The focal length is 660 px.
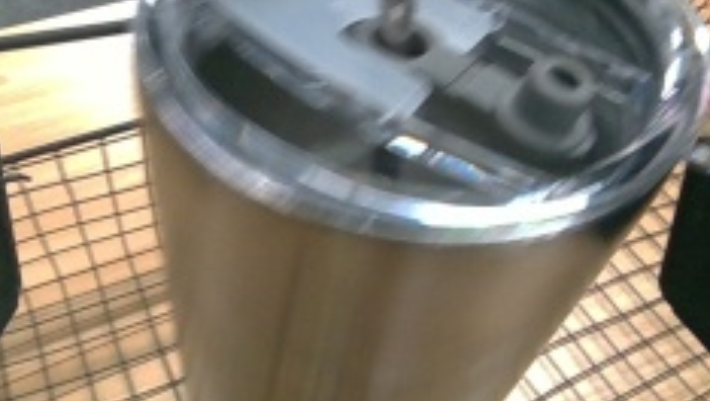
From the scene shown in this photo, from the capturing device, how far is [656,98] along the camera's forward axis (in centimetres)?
9.5

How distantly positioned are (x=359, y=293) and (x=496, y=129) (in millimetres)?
28

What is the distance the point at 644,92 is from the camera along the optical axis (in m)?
0.10

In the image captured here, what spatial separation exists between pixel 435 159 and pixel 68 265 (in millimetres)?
208

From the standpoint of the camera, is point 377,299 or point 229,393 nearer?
point 377,299

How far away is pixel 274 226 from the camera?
0.269 ft

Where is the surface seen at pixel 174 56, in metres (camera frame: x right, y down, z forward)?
(-0.025, -0.020, 0.087)

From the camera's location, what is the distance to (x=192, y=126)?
0.269 feet

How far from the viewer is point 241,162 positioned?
7.9 cm

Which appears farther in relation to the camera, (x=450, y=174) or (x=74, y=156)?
(x=74, y=156)

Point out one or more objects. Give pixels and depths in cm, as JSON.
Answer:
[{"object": "steel tumbler", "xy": [383, 265], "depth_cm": 8.2}]

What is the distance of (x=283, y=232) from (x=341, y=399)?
42 mm

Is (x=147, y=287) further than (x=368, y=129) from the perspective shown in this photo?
Yes

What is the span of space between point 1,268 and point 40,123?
23.9 cm

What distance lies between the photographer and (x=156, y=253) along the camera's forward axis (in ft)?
0.84

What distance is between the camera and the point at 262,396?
120mm

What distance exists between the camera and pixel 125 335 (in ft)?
0.77

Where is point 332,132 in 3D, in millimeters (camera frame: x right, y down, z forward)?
(-3, -9, 84)
